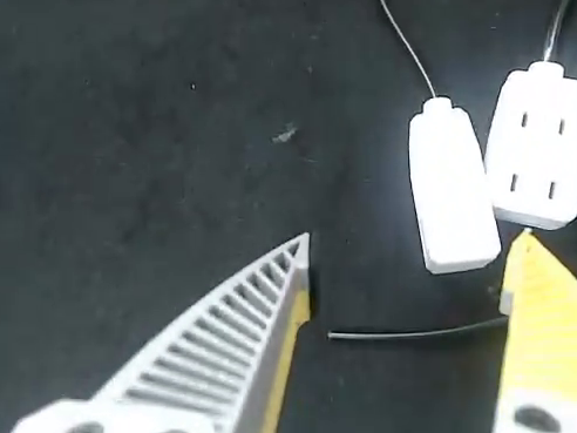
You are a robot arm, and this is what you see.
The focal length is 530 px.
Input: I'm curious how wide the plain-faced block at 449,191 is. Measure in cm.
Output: About 2.2 centimeters, judging by the image.
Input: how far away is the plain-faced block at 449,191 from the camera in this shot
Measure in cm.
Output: 15.5 centimeters, roughly.
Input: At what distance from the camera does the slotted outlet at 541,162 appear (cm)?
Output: I'd say 16.3 centimeters.
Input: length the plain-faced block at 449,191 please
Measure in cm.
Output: Around 5.4 centimeters long.
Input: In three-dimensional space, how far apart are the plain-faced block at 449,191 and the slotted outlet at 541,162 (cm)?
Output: It's about 3.2 centimeters.
